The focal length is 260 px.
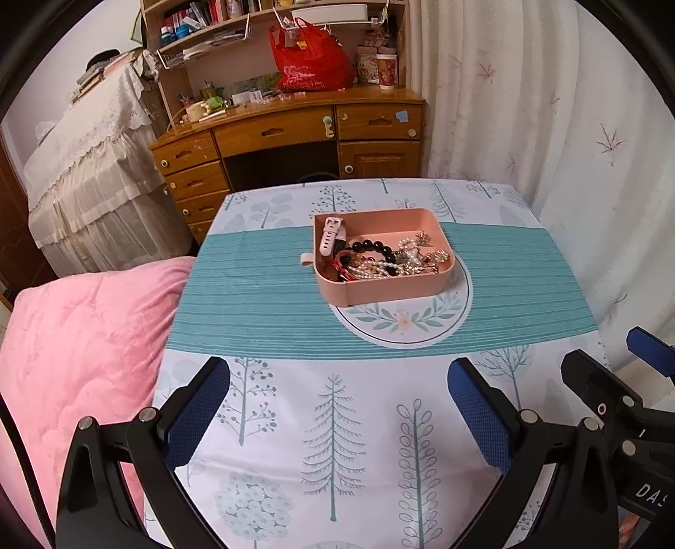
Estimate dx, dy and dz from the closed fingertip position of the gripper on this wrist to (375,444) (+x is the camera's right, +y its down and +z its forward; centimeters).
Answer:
(4.0, 12.4, 9.5)

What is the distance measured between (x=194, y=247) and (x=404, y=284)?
1408 millimetres

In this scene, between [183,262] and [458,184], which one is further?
[183,262]

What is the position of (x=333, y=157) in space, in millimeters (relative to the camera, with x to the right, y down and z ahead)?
(-13, -633, 1167)

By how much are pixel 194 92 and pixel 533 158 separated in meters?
1.60

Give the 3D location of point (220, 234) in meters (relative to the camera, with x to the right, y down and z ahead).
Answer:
(-0.215, -0.098, 0.443)

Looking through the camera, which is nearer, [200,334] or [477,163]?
[200,334]

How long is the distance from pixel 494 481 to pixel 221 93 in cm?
178.2

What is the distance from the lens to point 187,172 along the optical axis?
0.95 meters

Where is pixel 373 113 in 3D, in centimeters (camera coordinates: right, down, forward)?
(14.2, -64.8, 81.0)

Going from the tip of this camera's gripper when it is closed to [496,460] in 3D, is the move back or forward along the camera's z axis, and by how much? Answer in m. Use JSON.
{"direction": "back", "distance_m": 0.072}

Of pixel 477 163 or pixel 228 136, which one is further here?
pixel 228 136

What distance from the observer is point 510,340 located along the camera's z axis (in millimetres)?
274

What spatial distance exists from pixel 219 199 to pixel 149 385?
0.93m

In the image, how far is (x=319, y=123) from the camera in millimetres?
847

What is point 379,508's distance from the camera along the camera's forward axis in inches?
7.18

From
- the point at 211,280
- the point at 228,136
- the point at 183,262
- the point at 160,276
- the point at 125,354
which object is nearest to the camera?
the point at 211,280

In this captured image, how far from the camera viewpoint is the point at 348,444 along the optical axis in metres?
0.23

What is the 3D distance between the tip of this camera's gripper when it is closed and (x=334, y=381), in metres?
0.16

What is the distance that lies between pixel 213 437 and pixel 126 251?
1.46 meters

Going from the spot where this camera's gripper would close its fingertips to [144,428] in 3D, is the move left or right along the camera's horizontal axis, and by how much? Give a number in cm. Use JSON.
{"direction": "left", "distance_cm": 6.0}

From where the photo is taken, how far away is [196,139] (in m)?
0.84

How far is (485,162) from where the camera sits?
59.7cm

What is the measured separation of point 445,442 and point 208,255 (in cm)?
44.4

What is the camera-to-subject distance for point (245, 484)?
0.20m

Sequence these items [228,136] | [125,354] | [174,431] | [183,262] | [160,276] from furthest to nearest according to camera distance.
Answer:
[228,136] → [183,262] → [160,276] → [125,354] → [174,431]

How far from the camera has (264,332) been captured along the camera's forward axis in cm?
31.6
